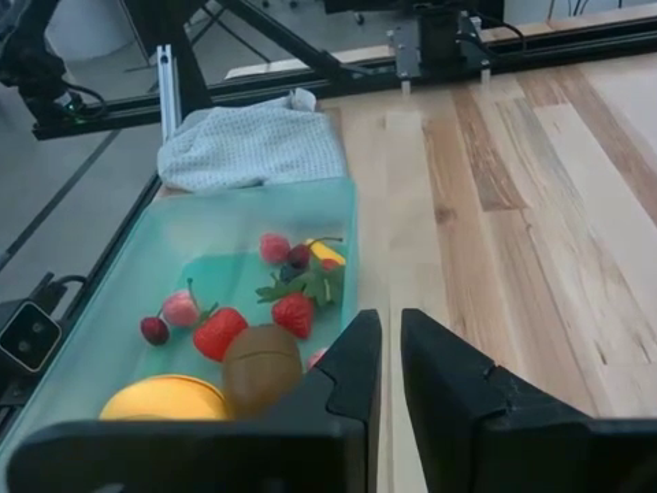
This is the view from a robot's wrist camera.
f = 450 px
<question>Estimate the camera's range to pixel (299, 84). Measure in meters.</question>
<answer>The depth of pixel (299, 84) is 0.67 meters.</answer>
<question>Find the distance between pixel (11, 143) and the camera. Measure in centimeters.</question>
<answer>In camera coordinates, pixel (11, 143) has a depth of 303 centimeters.</answer>
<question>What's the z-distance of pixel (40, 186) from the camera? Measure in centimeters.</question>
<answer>The camera sees pixel (40, 186) at a depth of 249 centimeters.</answer>
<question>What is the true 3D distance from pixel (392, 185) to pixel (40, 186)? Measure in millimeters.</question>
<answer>From pixel (392, 185) to pixel (40, 186) it is 2627 millimeters.</answer>
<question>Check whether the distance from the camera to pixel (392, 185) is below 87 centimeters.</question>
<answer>yes</answer>
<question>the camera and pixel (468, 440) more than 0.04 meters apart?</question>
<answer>yes</answer>
